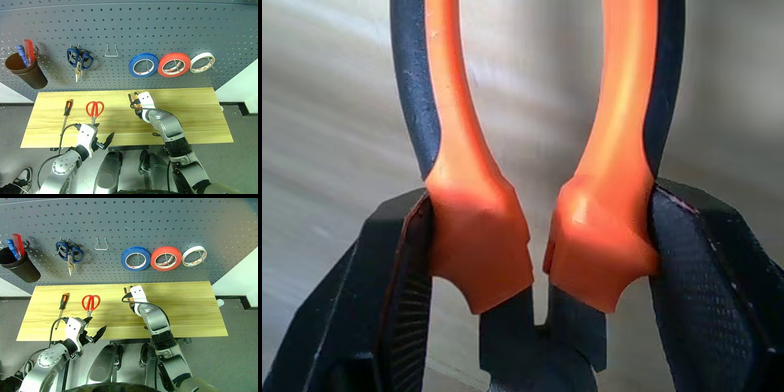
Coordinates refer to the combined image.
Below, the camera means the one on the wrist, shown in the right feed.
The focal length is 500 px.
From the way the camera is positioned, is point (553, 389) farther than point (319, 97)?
No

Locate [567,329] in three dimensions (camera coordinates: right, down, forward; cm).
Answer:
(0.8, 2.4, 9.2)

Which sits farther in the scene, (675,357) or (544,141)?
(544,141)

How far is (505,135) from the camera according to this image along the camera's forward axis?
144 mm

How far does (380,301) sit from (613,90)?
5.1 centimetres

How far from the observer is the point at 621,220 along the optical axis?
0.086 meters

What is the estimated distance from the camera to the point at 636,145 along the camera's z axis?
0.085 metres

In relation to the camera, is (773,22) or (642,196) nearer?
(642,196)

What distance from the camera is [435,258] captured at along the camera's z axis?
3.46 inches

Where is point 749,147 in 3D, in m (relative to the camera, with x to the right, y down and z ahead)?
(0.061, -0.013, 0.137)

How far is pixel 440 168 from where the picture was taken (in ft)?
0.276

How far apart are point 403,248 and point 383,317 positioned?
0.48 inches

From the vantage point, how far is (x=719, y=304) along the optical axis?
7.0cm

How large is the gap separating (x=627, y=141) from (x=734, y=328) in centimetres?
3.3

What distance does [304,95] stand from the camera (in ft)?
0.483

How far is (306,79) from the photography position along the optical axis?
0.147m

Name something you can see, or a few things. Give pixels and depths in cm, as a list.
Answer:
- small pliers (617, 131): 8.4 cm
